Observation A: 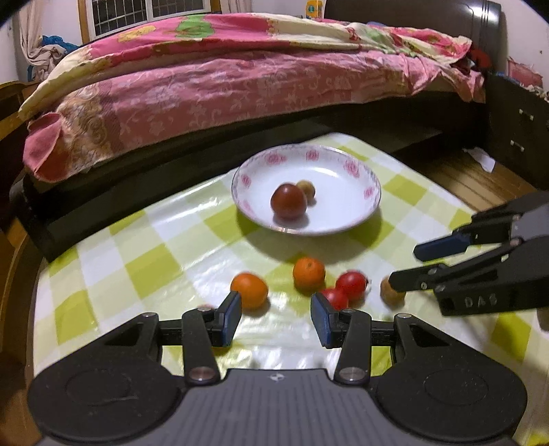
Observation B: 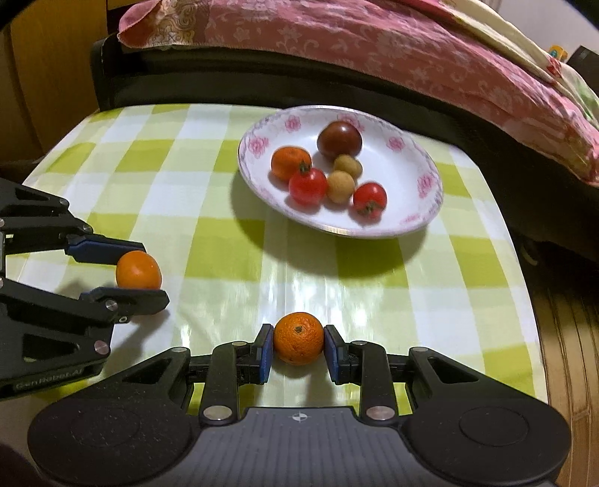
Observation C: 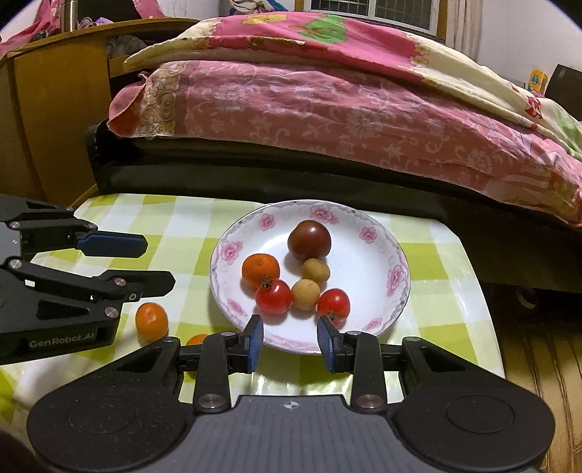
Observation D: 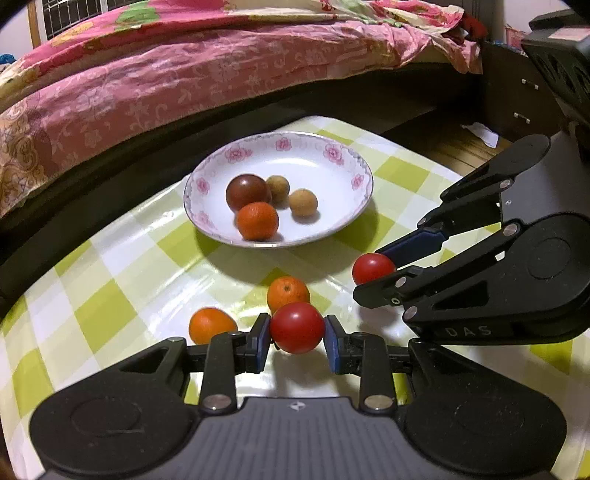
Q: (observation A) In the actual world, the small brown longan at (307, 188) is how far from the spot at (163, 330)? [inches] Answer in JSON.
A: {"estimate_in": 9.7}
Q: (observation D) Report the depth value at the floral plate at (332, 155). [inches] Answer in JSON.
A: {"estimate_in": 11.5}
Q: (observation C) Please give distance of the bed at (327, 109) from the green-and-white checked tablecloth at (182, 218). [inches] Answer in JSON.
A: {"estimate_in": 8.7}
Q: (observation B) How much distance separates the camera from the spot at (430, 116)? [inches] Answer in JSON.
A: {"estimate_in": 11.3}
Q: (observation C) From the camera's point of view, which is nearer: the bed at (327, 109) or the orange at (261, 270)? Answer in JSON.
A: {"estimate": "orange"}
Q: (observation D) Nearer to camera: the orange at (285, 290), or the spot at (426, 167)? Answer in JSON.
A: {"estimate": "orange at (285, 290)"}
